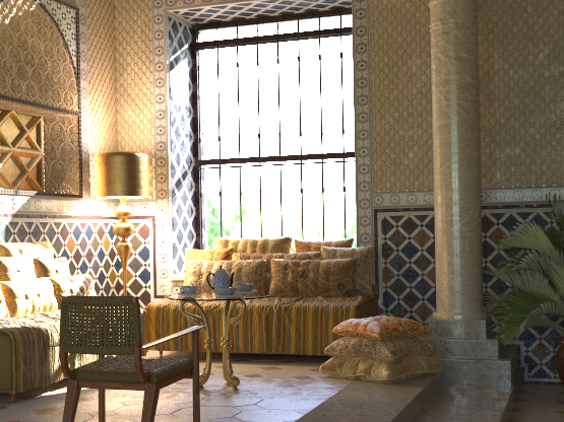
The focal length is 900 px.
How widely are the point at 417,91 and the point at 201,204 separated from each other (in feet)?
13.0

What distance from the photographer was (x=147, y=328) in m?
11.9

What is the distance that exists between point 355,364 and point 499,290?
2.81 m

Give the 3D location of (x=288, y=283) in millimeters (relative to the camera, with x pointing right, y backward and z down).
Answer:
(78, -11820, 957)

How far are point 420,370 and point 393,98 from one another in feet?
13.1

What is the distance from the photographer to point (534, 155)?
11.7 metres

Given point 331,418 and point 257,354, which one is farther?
point 257,354

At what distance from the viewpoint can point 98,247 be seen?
12.9m

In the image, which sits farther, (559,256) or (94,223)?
(94,223)

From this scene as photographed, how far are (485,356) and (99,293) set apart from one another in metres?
5.52

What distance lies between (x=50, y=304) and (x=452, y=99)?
17.7ft

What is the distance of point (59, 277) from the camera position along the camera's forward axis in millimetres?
10720

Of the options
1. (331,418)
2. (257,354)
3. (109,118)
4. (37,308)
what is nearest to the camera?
(331,418)

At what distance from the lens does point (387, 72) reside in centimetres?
1228

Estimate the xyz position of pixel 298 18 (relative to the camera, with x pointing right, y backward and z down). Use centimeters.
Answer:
(24, -1374, -292)

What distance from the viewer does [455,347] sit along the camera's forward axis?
1081 centimetres

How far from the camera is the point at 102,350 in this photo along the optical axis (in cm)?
634

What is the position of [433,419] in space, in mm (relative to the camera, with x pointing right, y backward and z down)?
(1449, -8637, 2002)

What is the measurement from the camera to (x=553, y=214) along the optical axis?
10.5 metres

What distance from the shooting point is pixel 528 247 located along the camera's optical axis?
10.7 m

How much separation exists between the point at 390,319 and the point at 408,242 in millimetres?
2260

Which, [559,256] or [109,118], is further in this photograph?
[109,118]

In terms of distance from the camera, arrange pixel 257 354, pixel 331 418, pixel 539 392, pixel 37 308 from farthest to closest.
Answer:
pixel 257 354, pixel 539 392, pixel 37 308, pixel 331 418
